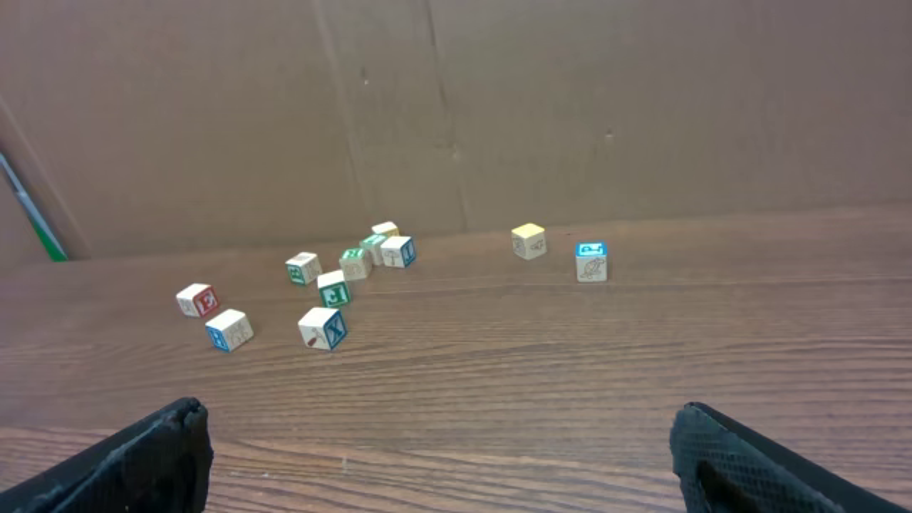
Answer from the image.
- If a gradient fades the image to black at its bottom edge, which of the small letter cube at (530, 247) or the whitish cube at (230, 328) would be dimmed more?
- The whitish cube.
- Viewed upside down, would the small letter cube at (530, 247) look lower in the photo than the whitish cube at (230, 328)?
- Yes.
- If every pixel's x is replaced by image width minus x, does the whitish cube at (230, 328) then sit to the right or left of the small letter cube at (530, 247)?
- Right.
